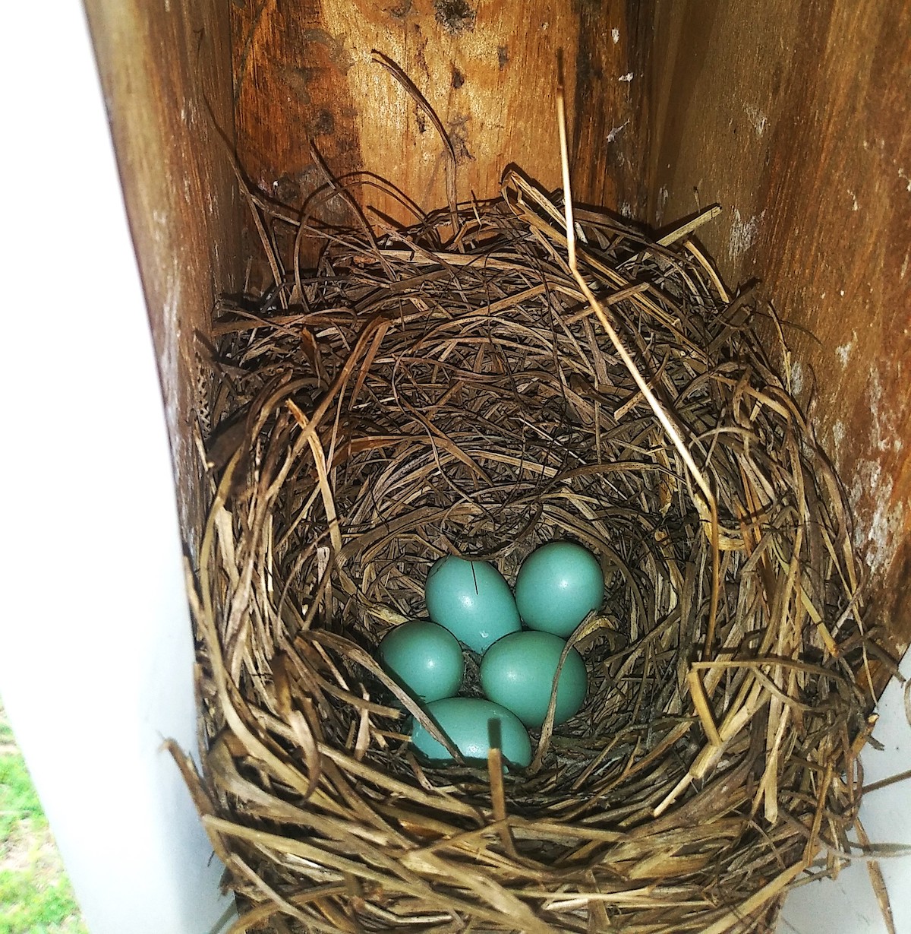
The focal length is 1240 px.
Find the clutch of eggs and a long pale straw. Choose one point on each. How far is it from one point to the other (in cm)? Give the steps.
Clutch of eggs: at (499, 647), depth ≈ 22.8 cm
Long pale straw: at (635, 370), depth ≈ 18.5 cm
Difference in the image plane ≈ 5.1 cm
Depth difference = 22.8 − 18.5 = 4.3 cm
Distance = √(difference in the image plane² + depth difference²) = √(5.1² + 4.3²) = 6.7 cm
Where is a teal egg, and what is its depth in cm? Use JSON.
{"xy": [474, 731], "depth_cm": 20.9}
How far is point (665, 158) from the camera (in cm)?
26.0
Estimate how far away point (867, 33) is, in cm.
19.3
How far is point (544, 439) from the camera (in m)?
0.24
